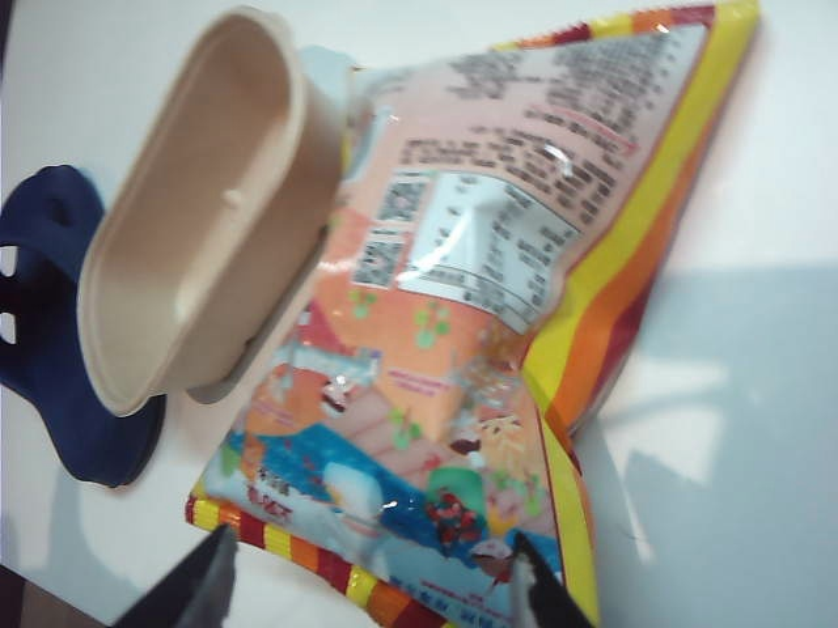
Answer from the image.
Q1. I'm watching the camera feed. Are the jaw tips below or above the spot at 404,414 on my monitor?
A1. Below.

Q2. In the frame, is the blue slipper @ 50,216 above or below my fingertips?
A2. Above.

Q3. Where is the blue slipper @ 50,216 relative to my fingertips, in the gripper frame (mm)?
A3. 247 to the left / 71 down / 304 forward

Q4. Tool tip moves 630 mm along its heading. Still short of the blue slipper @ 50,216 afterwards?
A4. No.

